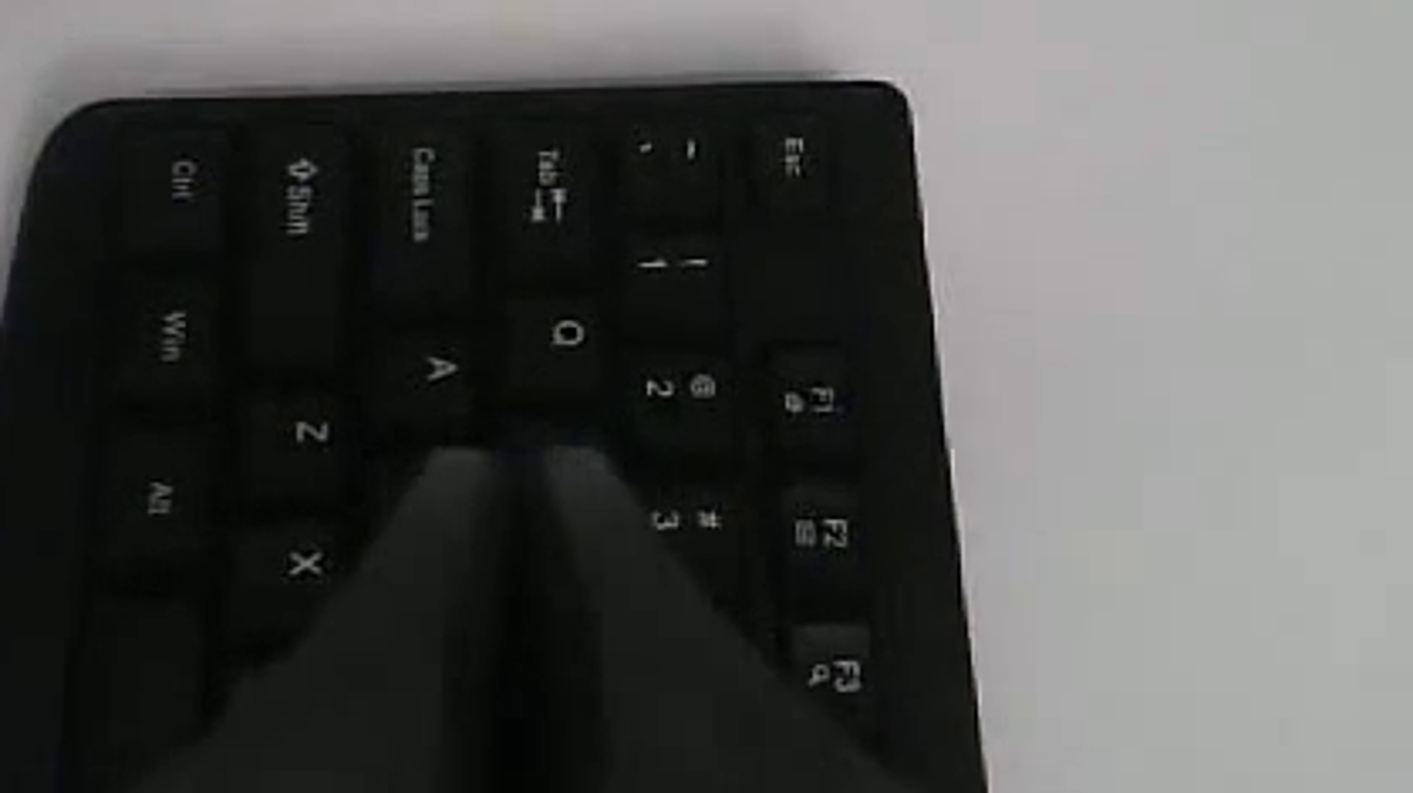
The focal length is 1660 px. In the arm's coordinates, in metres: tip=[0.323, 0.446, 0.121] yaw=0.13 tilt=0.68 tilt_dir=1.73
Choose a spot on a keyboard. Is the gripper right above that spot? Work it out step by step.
Keyboard: at (274, 295)
Where the gripper would land: (498, 706)
Gap right in the image ≈ -0.034 m
Gap up in the image ≈ 0.058 m
Image right, in the arm's axes = (cos(yaw), sin(yaw)) = (cos(0.13), sin(0.13)) = (0.992, 0.130)
Image up, in the arm's axes = (-sin(yaw), cos(yaw)) = (-0.130, 0.992)
Move = gap right × image right + gap up × image up = -0.034 × (0.992, 0.130) + 0.058 × (-0.130, 0.992) = (-0.041, 0.053) m
New position = tip + move = (0.323, 0.446) + (-0.041, 0.053) = (0.282, 0.499) m
Length of the move = √((-0.041)² + 0.053²) = 0.067 m
Lined up (within 0.02 m)? 0.067 ≥ 0.02, so no
